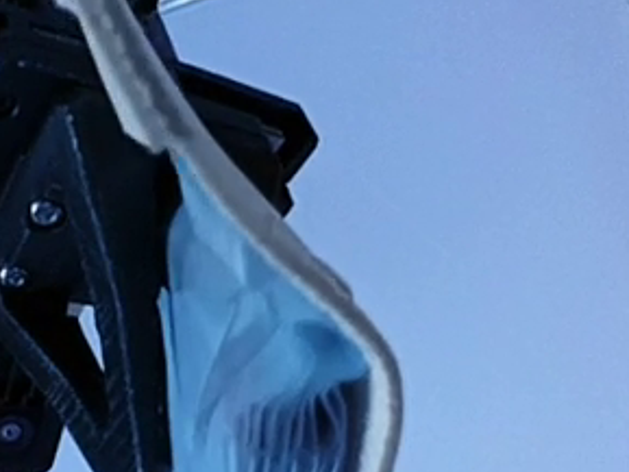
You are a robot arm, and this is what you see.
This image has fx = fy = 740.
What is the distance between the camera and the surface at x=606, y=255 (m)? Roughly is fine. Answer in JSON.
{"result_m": 0.67}

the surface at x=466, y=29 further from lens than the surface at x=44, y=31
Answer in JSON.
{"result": true}

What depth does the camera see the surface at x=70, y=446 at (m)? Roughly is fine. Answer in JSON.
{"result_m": 0.76}

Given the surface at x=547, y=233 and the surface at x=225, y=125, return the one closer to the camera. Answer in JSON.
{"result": "surface at x=225, y=125"}

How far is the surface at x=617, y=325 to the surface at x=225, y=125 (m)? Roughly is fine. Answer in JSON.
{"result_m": 0.58}

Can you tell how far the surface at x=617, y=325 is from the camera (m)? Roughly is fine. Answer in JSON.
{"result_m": 0.65}

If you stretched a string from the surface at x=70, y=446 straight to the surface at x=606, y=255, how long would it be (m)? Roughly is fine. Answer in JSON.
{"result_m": 0.59}

